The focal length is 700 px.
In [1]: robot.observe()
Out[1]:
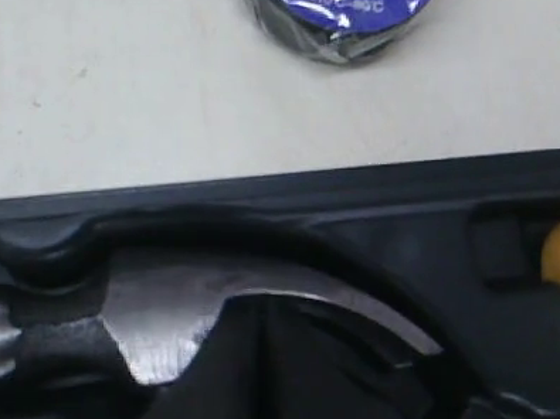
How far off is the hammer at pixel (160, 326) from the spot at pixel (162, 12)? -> 80 millimeters
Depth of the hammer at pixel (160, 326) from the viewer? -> 142 millimeters
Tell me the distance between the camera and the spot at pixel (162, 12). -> 173 millimeters
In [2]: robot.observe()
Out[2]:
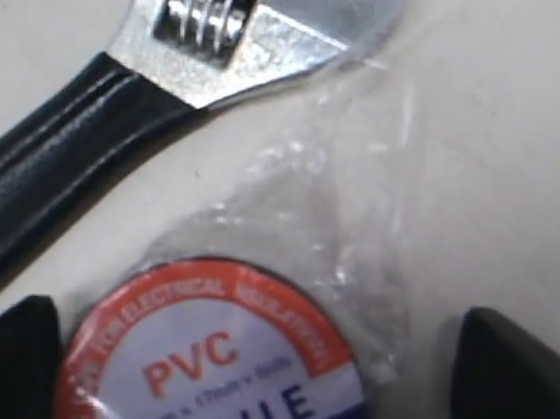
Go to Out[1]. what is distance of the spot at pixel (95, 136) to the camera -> 165 millimeters
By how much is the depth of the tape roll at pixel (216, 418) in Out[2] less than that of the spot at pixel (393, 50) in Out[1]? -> 74 millimeters
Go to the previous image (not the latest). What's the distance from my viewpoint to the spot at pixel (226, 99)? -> 173 millimeters
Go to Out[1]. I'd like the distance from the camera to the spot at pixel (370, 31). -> 164 millimeters
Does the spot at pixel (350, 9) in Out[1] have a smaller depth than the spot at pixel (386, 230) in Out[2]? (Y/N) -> N
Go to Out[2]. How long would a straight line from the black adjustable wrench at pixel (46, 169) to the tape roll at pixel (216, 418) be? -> 55 millimeters
